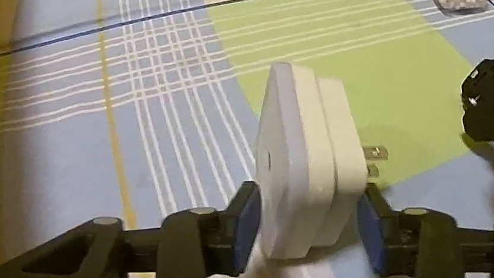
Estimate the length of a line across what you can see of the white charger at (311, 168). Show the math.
Real size ≈ 6.7 cm
Endpoints: (308, 69), (314, 246)
Size in pixels = √((314 - 308)² + (246 - 69)²) = 177 px
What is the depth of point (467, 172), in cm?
21.9
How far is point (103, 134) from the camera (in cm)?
21.3
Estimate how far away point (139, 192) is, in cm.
19.2
